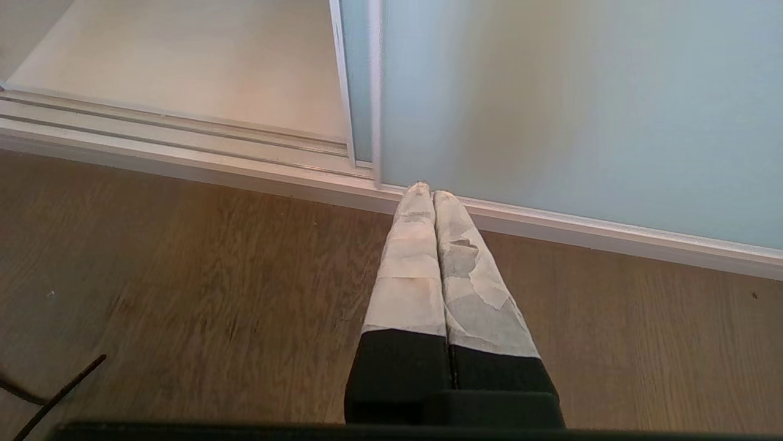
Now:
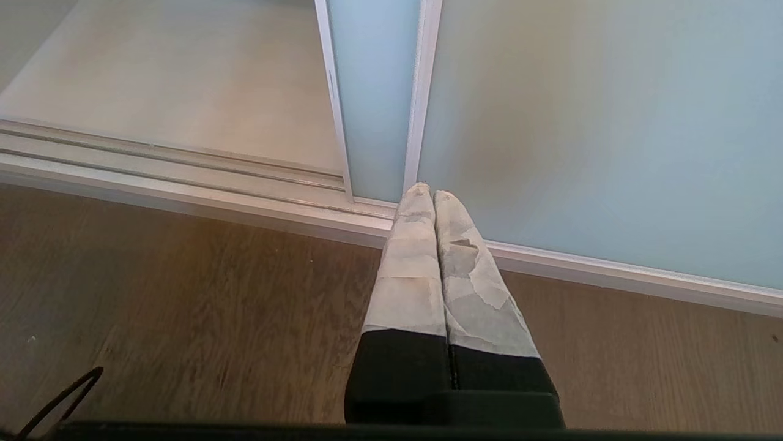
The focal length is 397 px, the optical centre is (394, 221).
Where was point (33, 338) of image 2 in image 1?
[52, 293]
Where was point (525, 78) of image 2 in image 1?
[514, 23]
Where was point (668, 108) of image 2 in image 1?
[643, 51]
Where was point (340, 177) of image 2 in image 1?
[344, 145]
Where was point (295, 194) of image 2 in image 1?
[301, 159]
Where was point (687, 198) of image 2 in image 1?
[666, 146]
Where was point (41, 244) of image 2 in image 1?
[59, 208]
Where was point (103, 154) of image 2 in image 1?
[117, 122]
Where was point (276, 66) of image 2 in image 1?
[281, 42]
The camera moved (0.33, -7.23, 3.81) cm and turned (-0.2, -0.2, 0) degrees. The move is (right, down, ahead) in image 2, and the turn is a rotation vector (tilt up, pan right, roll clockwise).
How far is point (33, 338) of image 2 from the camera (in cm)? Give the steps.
In image 1: (52, 293)
Lens distortion: small
Without the rotation = (52, 293) rotated by (0.2, 0.2, 0) degrees = (55, 291)
Disparity in y = 291 - 338 = -47 px
Pixels from centre = 291 - 221 = 70 px
Depth = (focal length · move down - pixels from centre · move ahead) / disparity = (397 · (-7.23) - 70 · 3.81) / (-47) = (-2870.31 - 266.7) / (-47) = -3137.01 / (-47) = 66.7 cm
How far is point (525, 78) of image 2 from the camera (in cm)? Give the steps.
In image 1: (514, 23)
Lens distortion: small
Without the rotation = (514, 23) rotated by (0.2, 0.2, 0) degrees = (516, 21)
Disparity in y = 21 - 78 = -57 px
Pixels from centre = 21 - 221 = -200 px
Depth = (focal length · move down - pixels from centre · move ahead) / disparity = (397 · (-7.23) - (-200) · 3.81) / (-57) = (-2870.31 - (-762)) / (-57) = -2108.31 / (-57) = 37.0 cm
